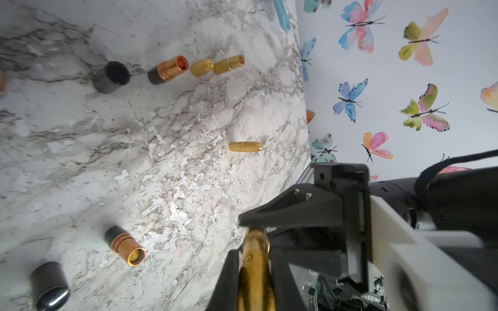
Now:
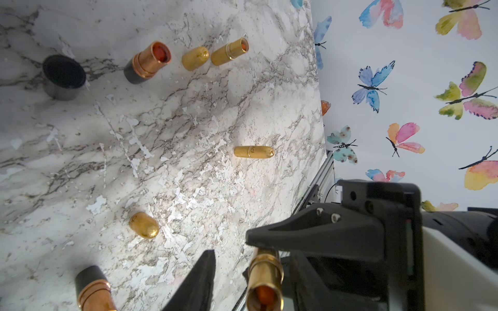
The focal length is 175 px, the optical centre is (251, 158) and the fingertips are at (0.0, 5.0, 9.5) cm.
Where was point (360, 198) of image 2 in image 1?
[327, 178]
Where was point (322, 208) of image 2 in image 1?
[299, 189]
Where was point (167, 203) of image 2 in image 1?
[174, 183]
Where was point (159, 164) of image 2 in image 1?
[169, 150]
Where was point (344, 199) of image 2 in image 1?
[316, 179]
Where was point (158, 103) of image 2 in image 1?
[171, 101]
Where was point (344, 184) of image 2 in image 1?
[315, 167]
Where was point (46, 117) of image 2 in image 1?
[92, 105]
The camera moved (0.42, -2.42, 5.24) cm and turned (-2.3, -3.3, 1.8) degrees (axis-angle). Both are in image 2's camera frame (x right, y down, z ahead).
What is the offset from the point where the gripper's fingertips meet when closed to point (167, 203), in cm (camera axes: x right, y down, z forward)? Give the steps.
Match in image 1: (174, 183)
Lens distortion: small
Without the rotation = (174, 183) rotated by (2.3, 3.3, -1.8) degrees = (187, 178)
Shift in y = 178 − 203 = -25 px
Pixels from centre = 178 − 158 = 20 px
Depth = (focal length × move down − pixels from centre × move ahead) ÷ shift = (175 × (-2.42) − 20 × 5.24) ÷ (-25) = (-423.5 − 104.8) ÷ (-25) = -528.3 ÷ (-25) = 21.1 cm
Right of the camera ≈ -10.2 cm
Down from the camera ≈ 5.1 cm
From the fingertips = (right, down, depth) − fingertips = (-10.2, 5.1, 21.1) − (0.0, 5.0, 9.5) = (-10.2, 0.1, 11.6) cm
Between the fingers? no
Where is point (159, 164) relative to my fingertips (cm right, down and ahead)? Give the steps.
Match in image 1: (169, 150)
Lens distortion: small
Without the rotation = (169, 150) rotated by (2.3, 3.3, -1.8) degrees = (180, 146)
Shift in x = 180 − 159 = 21 px
Pixels from centre = 180 − 251 = -71 px
Depth = (focal length × move right − pixels from centre × move ahead) ÷ shift = (175 × 0.42 − (-71) × 5.24) ÷ 21 = (73.5 − (-372.04)) ÷ 21 = 445.54 ÷ 21 = 21.2 cm
Right of the camera = (x − centre x) × depth ÷ focal length = (159 − 251) × 21.2 ÷ 175 = -11.1 cm
Down from the camera = (y − centre y) × depth ÷ focal length = (164 − 158) × 21.2 ÷ 175 = 0.7 cm
From the fingertips = (right, down, depth) − fingertips = (-11.1, 0.7, 21.2) − (0.0, 5.0, 9.5) = (-11.1, -4.3, 11.7) cm
Between the fingers? no
